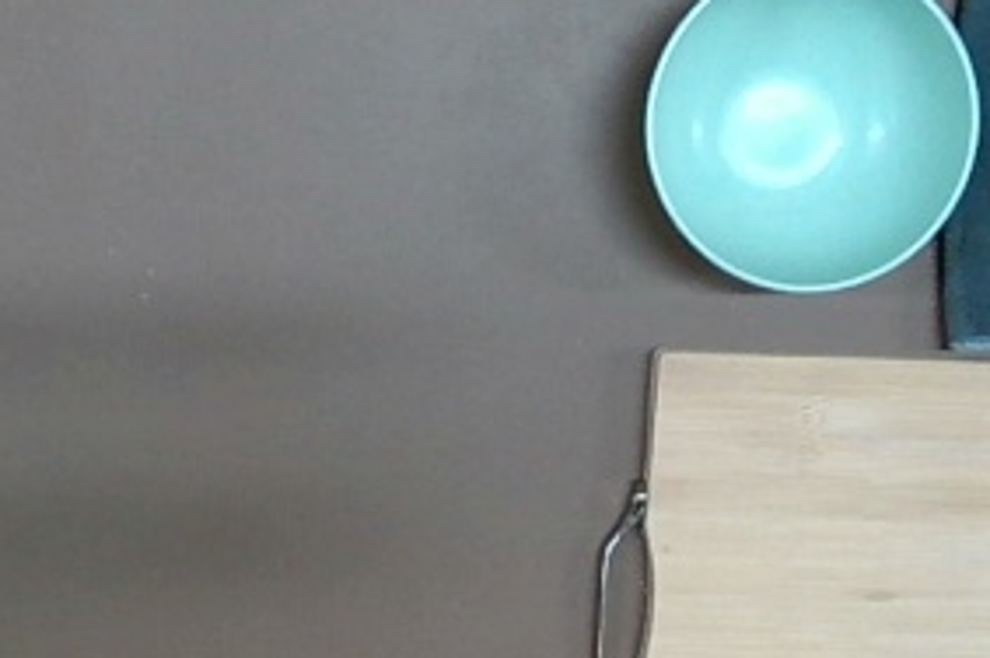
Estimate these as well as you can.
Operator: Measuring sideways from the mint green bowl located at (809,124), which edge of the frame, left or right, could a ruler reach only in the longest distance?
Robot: left
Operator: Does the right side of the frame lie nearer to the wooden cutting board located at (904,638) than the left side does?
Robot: yes
